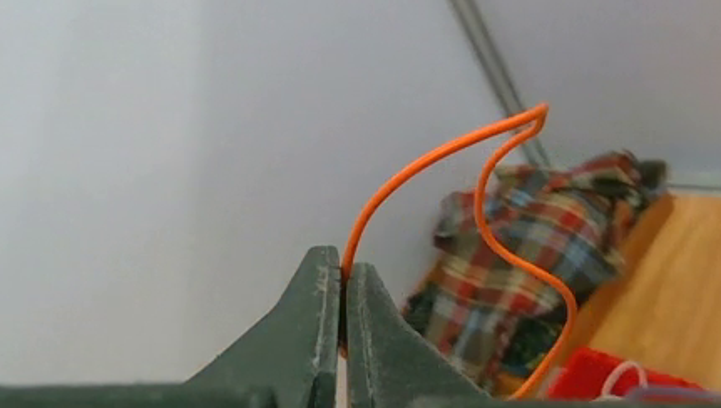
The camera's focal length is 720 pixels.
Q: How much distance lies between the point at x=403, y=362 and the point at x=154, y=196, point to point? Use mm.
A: 735mm
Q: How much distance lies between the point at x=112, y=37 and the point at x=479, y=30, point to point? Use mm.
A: 579mm
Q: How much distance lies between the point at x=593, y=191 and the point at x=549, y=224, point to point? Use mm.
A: 91mm
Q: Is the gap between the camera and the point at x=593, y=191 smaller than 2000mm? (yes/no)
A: Yes
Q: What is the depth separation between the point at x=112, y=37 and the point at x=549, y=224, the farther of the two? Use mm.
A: I'd say 124mm.
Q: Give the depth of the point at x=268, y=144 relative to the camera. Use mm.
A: I'd estimate 883mm.
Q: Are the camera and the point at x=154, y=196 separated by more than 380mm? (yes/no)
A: Yes
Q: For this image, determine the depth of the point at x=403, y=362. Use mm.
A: That's 91mm.
